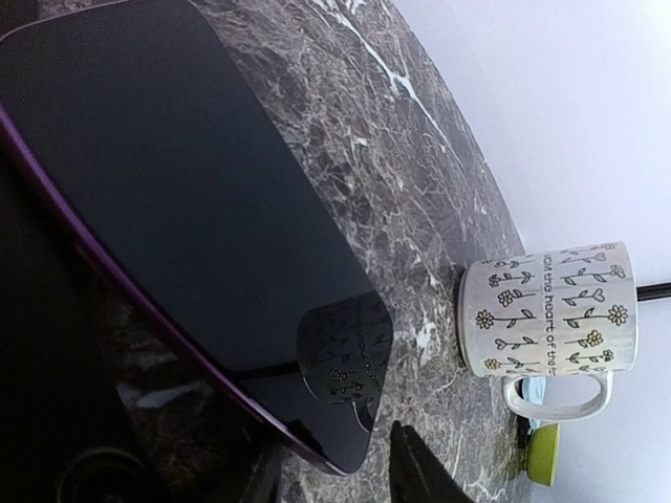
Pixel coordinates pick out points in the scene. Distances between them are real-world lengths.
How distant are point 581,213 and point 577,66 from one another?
0.924 ft

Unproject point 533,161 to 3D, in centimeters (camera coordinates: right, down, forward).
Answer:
(26.6, -11.7, 40.2)

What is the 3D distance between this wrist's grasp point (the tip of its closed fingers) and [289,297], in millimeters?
44

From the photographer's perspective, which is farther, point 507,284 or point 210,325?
point 507,284

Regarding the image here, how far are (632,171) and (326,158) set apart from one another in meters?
0.484

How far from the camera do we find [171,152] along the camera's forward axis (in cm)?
7.2

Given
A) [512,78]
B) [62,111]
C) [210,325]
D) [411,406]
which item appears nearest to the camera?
[62,111]

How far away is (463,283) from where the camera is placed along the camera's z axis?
231 millimetres

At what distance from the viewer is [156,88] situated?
0.231 ft

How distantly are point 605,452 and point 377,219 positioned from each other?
0.867 metres

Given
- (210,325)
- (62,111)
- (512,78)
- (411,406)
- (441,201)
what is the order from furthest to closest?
(512,78) → (441,201) → (411,406) → (210,325) → (62,111)

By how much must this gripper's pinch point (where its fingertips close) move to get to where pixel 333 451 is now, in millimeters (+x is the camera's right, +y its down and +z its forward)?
(0, 6, 6)

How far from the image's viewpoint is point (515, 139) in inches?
14.88

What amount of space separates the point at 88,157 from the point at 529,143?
448 mm

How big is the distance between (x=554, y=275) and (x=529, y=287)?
0.018 meters

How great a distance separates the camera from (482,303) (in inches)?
8.38

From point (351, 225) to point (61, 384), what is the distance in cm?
11.7

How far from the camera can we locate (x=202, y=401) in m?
0.083

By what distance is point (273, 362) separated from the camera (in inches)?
3.44

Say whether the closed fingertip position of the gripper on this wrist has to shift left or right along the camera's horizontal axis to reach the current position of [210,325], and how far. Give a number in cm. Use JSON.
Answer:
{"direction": "left", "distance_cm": 2.7}

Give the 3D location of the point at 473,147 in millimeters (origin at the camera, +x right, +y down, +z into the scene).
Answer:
(152, -109, 341)

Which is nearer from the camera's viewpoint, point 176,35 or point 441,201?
point 176,35

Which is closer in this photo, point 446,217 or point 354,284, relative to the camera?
point 354,284

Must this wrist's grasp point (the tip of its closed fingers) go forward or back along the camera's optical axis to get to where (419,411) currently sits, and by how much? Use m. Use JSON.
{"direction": "forward", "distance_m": 0.081}

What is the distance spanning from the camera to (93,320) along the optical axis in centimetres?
6.5

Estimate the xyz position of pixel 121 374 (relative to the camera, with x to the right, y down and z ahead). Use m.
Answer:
(-0.046, 0.027, 0.068)

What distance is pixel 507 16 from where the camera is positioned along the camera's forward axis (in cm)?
24.6
